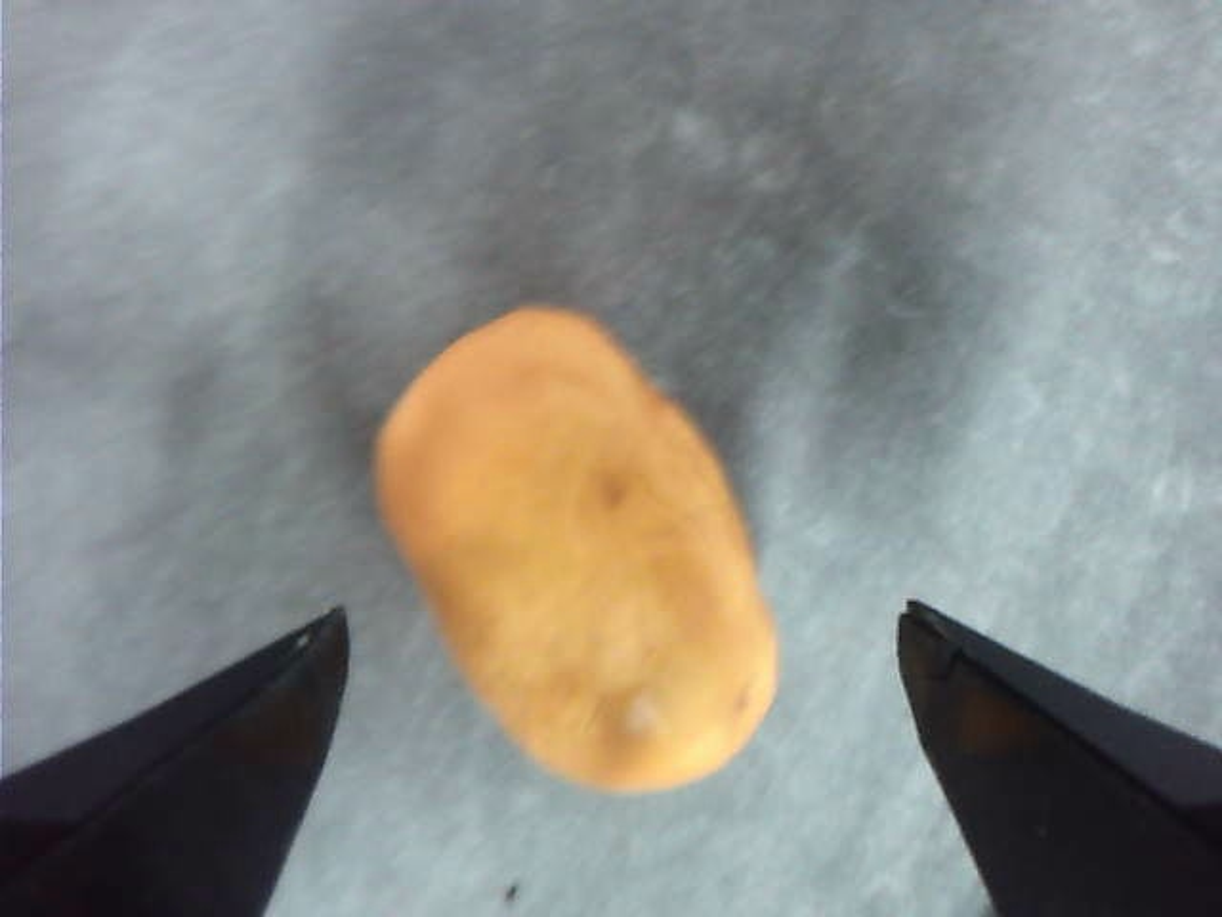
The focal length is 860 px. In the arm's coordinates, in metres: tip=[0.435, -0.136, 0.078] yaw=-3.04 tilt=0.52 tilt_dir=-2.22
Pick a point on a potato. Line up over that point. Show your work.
Potato: pixel (558, 507)
Spot straight below the gripper: (613, 629)
Error right in the picture ~ -0.008 m
Error up in the picture ~ 0.019 m
Picture right, in the arm's axes = (cos(yaw), sin(yaw)) = (cos(-3.04), sin(-3.04)) = (-0.995, -0.101)
Picture up, in the arm's axes = (-sin(yaw), cos(yaw)) = (0.101, -0.995)
Move = error right * picture right + error up * picture up = -0.008 * (-0.995, -0.101) + 0.019 * (0.101, -0.995) = (0.010, -0.018) m
New position = tip + move = (0.435, -0.136) + (0.010, -0.018) = (0.445, -0.154) m
Length of the move = sqrt(0.010**2 + (-0.018)**2) = 0.021 m
Lined up before moving (within 0.02 m)? 0.021 >= 0.02, so no
